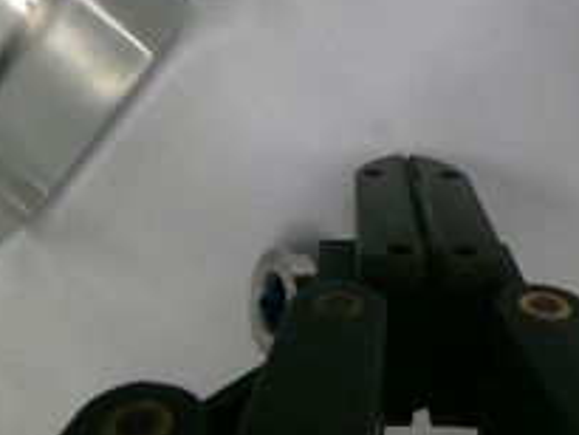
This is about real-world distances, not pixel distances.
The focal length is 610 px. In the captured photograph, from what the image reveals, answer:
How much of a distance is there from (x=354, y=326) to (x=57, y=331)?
7.9 centimetres

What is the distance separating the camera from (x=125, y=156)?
0.371ft

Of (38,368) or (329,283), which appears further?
(38,368)

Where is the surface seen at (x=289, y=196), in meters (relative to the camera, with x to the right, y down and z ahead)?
(0.000, -0.004, 0.110)

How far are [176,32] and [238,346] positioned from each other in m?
0.058

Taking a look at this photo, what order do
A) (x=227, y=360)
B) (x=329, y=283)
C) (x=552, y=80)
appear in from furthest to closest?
(x=227, y=360) → (x=552, y=80) → (x=329, y=283)

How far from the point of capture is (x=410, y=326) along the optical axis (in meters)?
0.074

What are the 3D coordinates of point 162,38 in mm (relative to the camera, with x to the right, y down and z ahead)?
(-21, -31, 106)

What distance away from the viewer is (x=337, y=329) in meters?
0.065

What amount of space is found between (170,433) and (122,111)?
70 mm

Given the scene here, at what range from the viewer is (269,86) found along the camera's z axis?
106 millimetres

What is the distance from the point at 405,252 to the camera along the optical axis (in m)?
0.076

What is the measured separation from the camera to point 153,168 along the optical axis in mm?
113

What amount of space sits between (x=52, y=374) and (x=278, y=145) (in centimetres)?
6.5

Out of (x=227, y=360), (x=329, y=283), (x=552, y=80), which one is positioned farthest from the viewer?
(x=227, y=360)

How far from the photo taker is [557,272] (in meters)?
0.107

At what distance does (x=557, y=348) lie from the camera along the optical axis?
0.062m

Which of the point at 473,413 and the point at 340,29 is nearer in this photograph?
the point at 473,413

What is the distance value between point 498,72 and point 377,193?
0.109ft

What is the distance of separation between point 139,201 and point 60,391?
0.043m

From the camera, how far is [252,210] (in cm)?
11.2

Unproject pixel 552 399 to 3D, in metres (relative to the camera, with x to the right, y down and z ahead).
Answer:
(0.025, 0.017, 0.056)

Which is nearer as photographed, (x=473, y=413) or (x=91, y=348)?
(x=473, y=413)
